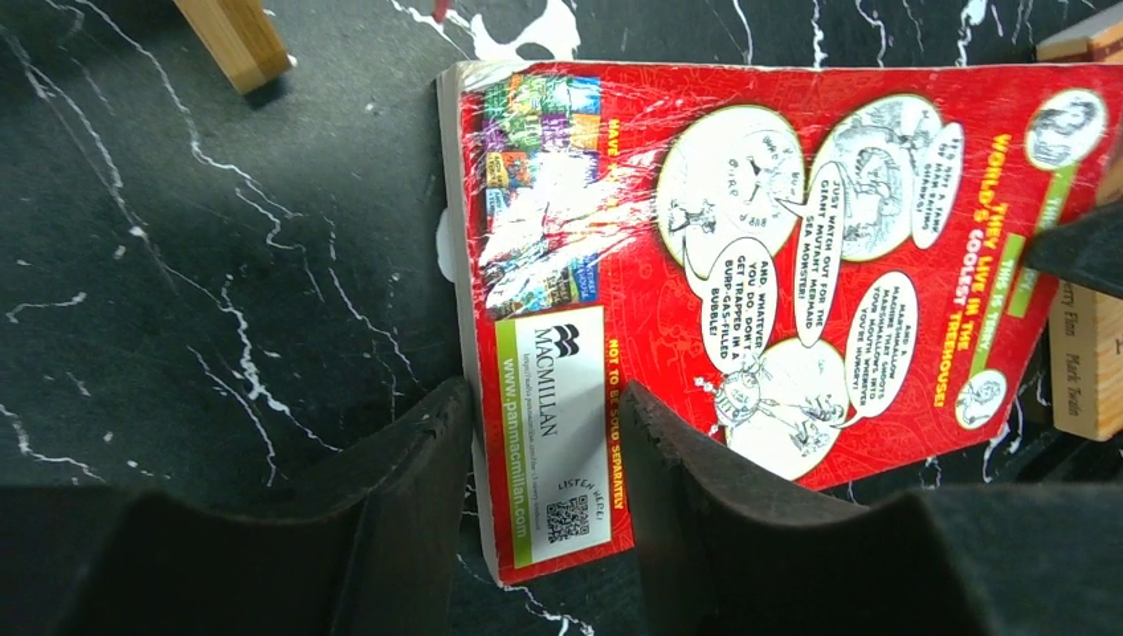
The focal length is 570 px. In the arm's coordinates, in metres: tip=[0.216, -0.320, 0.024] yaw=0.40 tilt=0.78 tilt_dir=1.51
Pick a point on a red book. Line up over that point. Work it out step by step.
Red book: pixel (746, 231)
Spot straight below the gripper: (542, 391)
Offset right in the picture ≈ 0.049 m
Offset up in the picture ≈ 0.041 m
Picture right, in the arm's axes = (cos(yaw), sin(yaw)) = (cos(0.40), sin(0.40)) = (0.921, 0.389)
Picture up, in the arm's axes = (-sin(yaw), cos(yaw)) = (-0.389, 0.921)
Move = offset right × picture right + offset up × picture up = 0.049 × (0.921, 0.389) + 0.041 × (-0.389, 0.921) = (0.029, 0.057) m
New position = tip + move = (0.216, -0.320) + (0.029, 0.057) = (0.245, -0.263) m
Distance to move = √(0.029² + 0.057²) = 0.064 m
Lined up to begin with (within 0.02 m)? 0.064 ≥ 0.02, so no
